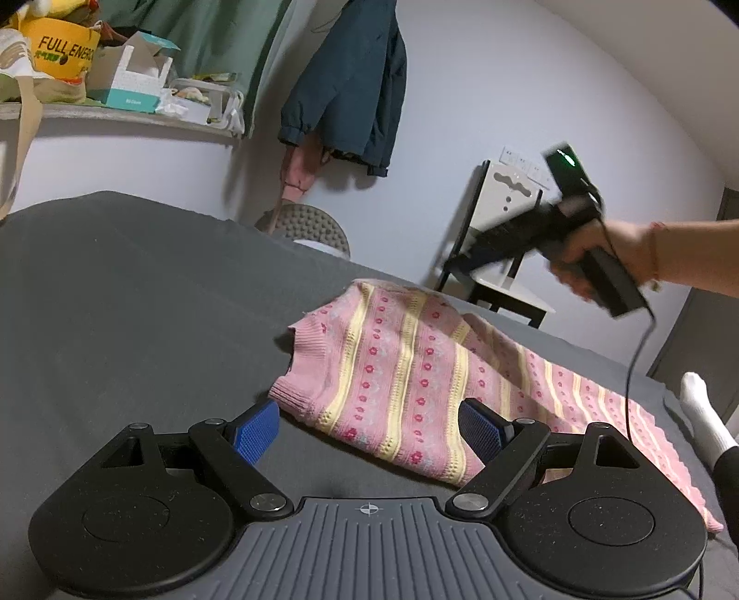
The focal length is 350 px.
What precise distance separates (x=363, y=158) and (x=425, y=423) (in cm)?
129.9

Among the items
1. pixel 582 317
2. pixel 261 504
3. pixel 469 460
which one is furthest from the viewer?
pixel 582 317

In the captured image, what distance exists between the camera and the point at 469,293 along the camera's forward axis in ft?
4.209

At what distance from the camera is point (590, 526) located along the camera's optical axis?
45 mm

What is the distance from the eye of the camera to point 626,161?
1.482 meters

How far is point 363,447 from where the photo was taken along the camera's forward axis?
19.8cm

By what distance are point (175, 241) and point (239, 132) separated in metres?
0.825

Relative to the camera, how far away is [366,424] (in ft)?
0.699

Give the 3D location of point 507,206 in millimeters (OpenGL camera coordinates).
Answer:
(688, 567, -1531)

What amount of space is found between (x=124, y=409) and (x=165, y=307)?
11.8cm

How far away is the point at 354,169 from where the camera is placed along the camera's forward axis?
149.4cm

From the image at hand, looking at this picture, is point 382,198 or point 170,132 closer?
point 170,132

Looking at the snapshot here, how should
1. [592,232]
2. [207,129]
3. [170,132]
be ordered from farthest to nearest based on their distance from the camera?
[207,129], [170,132], [592,232]

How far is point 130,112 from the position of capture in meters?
0.437

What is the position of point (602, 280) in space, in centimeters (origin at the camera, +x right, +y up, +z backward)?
(22.4, 3.9, -27.2)

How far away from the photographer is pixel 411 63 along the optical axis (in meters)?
1.277

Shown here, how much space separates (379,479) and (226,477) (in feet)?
0.432

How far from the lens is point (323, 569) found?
0.042 m

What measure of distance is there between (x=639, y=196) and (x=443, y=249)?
140.7 centimetres

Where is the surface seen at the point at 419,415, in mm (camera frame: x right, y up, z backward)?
(37, -68, -240)

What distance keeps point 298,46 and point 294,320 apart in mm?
1471

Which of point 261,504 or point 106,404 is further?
point 106,404

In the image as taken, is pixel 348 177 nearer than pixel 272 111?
No
